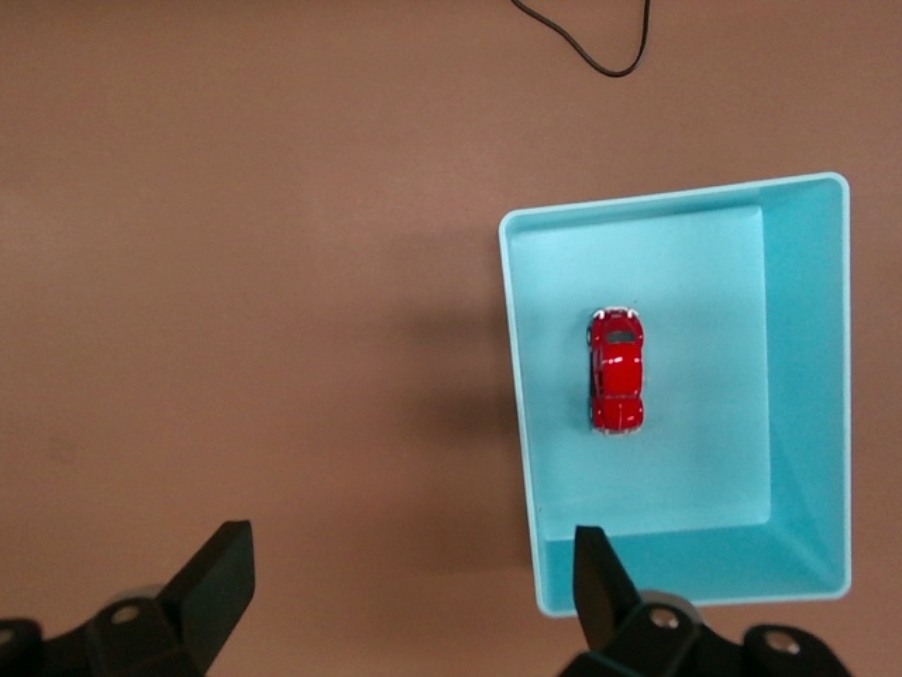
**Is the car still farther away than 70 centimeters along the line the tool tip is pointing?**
no

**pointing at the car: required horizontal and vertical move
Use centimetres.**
14.8 centimeters to the right and 3.0 centimeters up

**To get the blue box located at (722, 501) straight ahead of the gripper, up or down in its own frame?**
down

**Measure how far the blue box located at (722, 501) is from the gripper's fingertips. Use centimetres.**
about 44.4 centimeters

